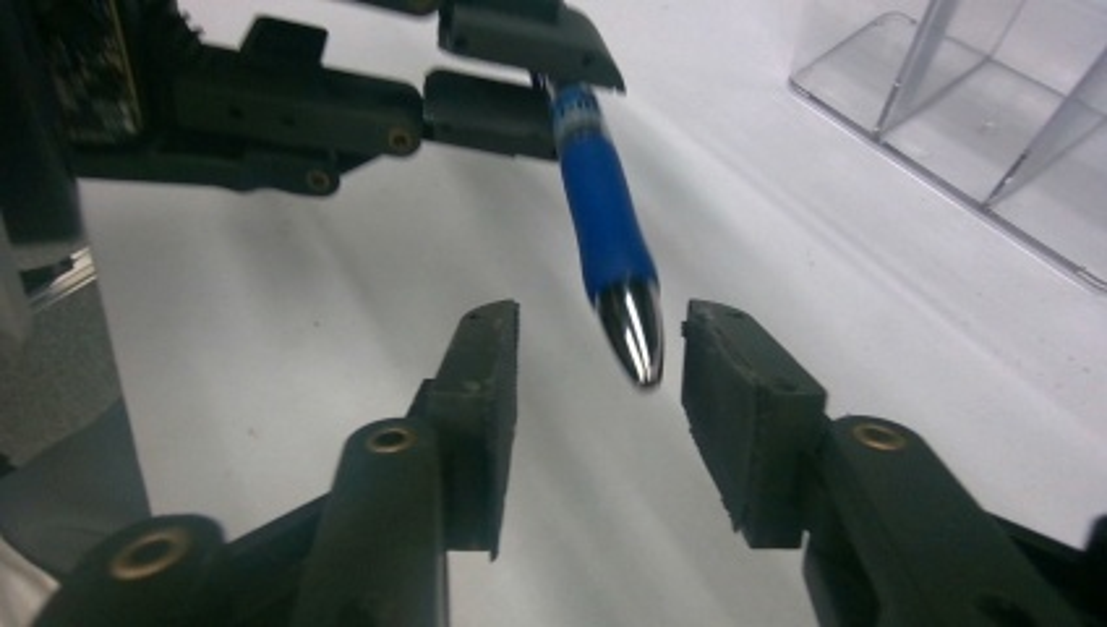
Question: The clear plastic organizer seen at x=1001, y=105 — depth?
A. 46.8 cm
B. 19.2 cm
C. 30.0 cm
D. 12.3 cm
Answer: B

